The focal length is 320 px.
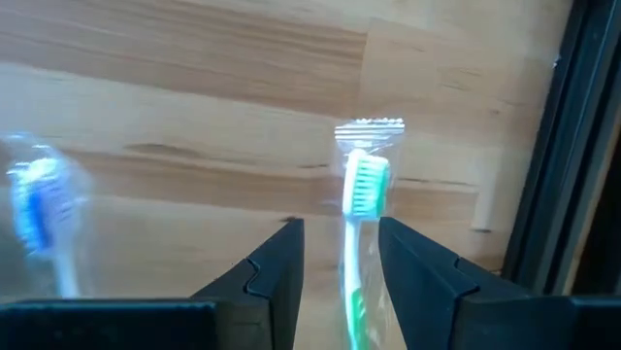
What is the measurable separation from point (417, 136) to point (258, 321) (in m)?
0.123

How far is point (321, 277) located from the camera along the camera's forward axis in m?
0.154

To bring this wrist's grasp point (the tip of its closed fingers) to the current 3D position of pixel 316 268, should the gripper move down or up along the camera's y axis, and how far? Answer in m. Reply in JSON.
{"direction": "down", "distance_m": 0.026}

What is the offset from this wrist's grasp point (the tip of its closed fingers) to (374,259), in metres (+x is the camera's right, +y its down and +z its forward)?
(0.018, 0.023, 0.048)

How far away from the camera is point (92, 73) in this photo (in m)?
0.115

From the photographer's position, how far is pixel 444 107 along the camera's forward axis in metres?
0.152

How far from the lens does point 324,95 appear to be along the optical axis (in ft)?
0.448

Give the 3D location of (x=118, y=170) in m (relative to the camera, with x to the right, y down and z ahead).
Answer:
(-0.078, -0.002, 0.123)

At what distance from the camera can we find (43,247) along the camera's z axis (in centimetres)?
10.9

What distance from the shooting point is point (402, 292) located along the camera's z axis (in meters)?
0.084

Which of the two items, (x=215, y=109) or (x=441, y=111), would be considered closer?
(x=215, y=109)

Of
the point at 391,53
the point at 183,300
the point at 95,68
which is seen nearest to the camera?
the point at 183,300

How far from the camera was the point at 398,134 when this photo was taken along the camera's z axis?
14.9 centimetres

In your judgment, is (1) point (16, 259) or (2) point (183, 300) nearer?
(2) point (183, 300)

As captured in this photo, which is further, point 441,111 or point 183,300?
point 441,111

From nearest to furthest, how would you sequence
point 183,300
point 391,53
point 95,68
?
point 183,300, point 95,68, point 391,53

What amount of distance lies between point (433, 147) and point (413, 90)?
1.15 inches

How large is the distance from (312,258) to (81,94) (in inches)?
4.53

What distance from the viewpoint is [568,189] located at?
161 millimetres

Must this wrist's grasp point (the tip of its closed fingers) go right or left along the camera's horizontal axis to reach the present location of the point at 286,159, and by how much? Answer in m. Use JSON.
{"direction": "left", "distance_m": 0.024}

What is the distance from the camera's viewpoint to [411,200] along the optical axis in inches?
6.19

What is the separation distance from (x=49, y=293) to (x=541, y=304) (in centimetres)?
16.3

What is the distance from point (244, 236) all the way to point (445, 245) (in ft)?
0.346

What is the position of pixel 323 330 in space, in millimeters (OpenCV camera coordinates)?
(3, 78, 159)

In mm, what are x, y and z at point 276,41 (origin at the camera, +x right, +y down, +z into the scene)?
(-17, -54, 128)

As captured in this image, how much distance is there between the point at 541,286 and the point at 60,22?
24.8cm

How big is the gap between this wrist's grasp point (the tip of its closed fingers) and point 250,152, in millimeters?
54
